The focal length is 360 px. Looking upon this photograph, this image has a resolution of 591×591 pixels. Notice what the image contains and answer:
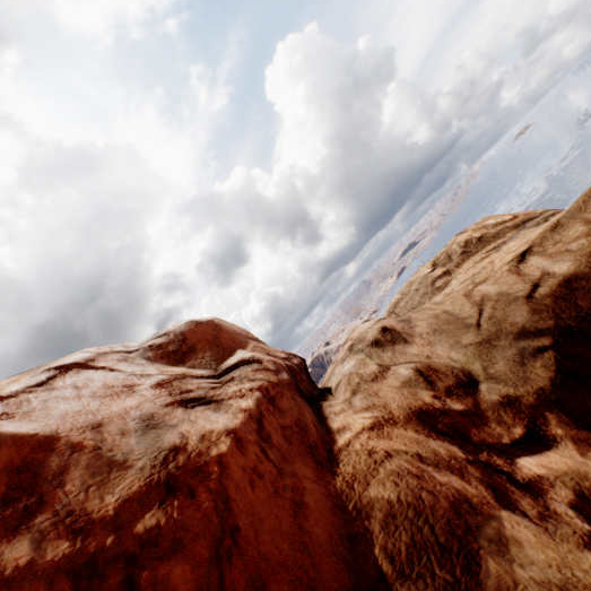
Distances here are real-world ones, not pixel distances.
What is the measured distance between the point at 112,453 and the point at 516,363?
5.89 m

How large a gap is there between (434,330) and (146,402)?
5.91m

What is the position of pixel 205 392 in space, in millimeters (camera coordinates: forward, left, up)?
(5356, 1343, -1477)

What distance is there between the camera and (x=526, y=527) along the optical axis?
337cm

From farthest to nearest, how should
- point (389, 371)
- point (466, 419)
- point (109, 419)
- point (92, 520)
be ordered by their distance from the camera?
point (389, 371)
point (466, 419)
point (109, 419)
point (92, 520)

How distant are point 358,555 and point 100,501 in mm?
2530

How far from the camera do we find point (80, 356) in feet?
19.7

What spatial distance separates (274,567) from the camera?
3101 millimetres

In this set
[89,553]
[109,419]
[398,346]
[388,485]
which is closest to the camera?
[89,553]

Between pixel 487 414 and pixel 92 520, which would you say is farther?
pixel 487 414

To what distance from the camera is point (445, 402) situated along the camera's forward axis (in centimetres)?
563

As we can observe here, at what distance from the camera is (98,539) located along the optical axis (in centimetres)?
273

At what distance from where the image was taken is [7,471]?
3.24 meters

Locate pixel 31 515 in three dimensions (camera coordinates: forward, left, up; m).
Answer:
(2.90, 2.15, -1.81)

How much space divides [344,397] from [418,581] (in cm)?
385

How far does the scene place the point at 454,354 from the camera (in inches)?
272

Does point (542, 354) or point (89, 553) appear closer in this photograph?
point (89, 553)

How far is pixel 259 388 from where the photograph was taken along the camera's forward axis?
5395 millimetres

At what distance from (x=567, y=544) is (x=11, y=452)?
5.32 m

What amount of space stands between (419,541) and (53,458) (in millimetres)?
3602

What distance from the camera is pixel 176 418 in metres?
4.48

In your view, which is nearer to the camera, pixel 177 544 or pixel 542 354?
pixel 177 544

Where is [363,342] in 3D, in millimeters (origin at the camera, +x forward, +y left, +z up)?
(8996, -1721, -1237)
